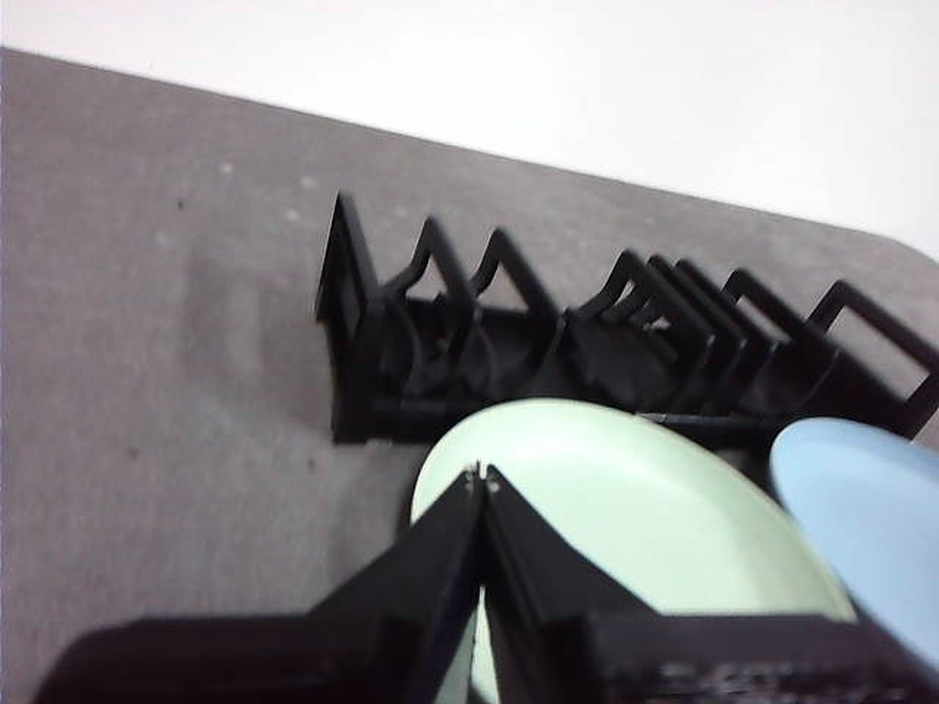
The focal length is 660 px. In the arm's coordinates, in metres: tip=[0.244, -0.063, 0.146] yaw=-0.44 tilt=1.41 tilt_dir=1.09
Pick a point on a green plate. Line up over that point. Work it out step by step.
Green plate: pixel (647, 515)
Where the gripper would land: below the picture
Gap right in the picture ≈ 0.127 m
Gap up in the picture ≈ 0.156 m
Picture right, in the arm's axes = (cos(yaw), sin(yaw)) = (cos(-0.44), sin(-0.44)) = (0.905, -0.426)
Picture up, in the arm's axes = (-sin(yaw), cos(yaw)) = (0.426, 0.905)
Move = gap right × picture right + gap up × picture up = 0.127 × (0.905, -0.426) + 0.156 × (0.426, 0.905) = (0.181, 0.087) m
Target = tip + move = (0.244, -0.063) + (0.181, 0.087) = (0.425, 0.024) m
Distance to move = √(0.181² + 0.087²) = 0.201 m
Lined up to begin with (within 0.02 m)? 0.201 ≥ 0.02, so no
